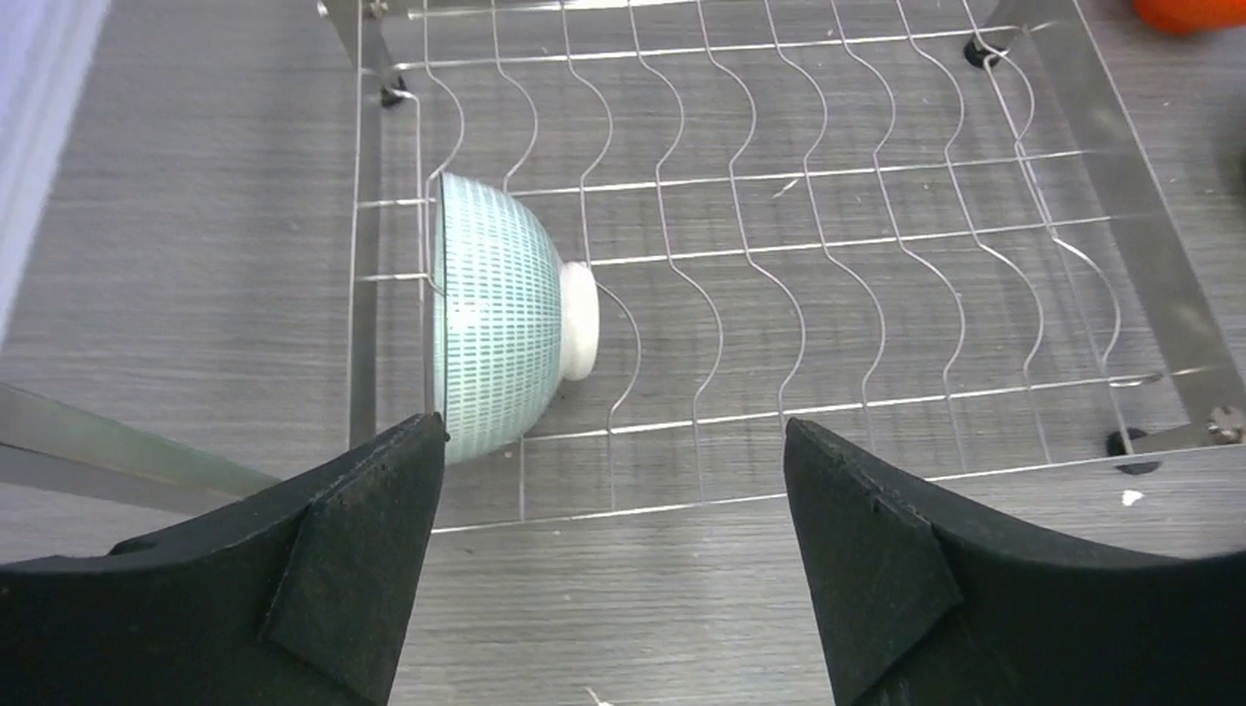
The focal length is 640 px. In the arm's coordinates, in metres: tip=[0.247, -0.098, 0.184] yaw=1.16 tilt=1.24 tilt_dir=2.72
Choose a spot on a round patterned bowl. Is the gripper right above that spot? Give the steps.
Round patterned bowl: at (516, 300)
Spot straight below the gripper: (597, 519)
Offset right in the image ≈ -0.029 m
Offset up in the image ≈ 0.055 m
Image right, in the arm's axes = (cos(yaw), sin(yaw)) = (cos(1.16), sin(1.16)) = (0.399, 0.917)
Image up, in the arm's axes = (-sin(yaw), cos(yaw)) = (-0.917, 0.399)
Move = offset right * image right + offset up * image up = -0.029 * (0.399, 0.917) + 0.055 * (-0.917, 0.399) = (-0.062, -0.005) m
New position = tip + move = (0.247, -0.098) + (-0.062, -0.005) = (0.185, -0.103) m
Distance to move = sqrt((-0.062)^2 + (-0.005)^2) = 0.062 m
Lined up (within 0.02 m)? 0.062 >= 0.02, so no
